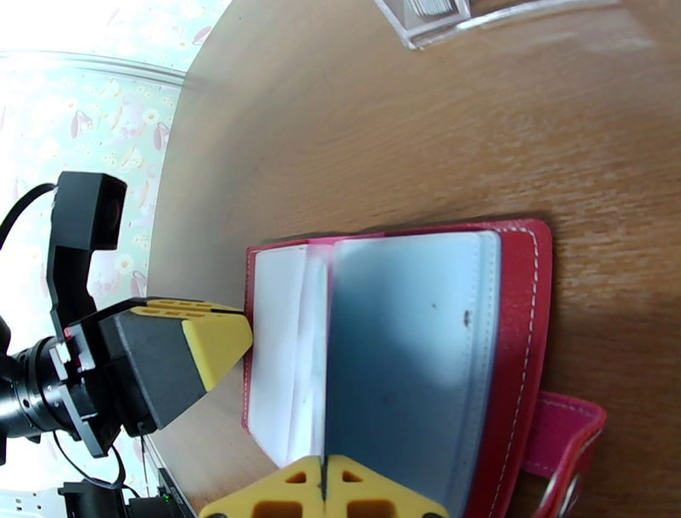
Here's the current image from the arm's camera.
the grey-blue pocket leaf at (409, 341) z distance from camera:
103 millimeters
estimated depth of the spot at pixel (222, 231):
263 millimeters
distance between the spot at pixel (443, 369) and the grey-blue pocket leaf at (409, 341):
14 millimeters
